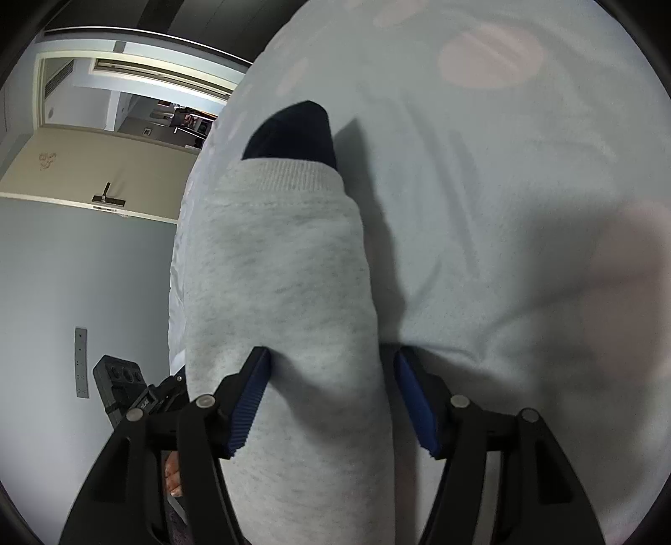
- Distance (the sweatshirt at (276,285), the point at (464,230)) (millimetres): 90
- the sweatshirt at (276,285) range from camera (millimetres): 120
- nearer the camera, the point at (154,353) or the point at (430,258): point at (430,258)
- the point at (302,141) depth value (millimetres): 138
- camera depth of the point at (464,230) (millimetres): 101
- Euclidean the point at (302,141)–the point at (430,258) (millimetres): 100
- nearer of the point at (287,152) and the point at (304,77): point at (287,152)
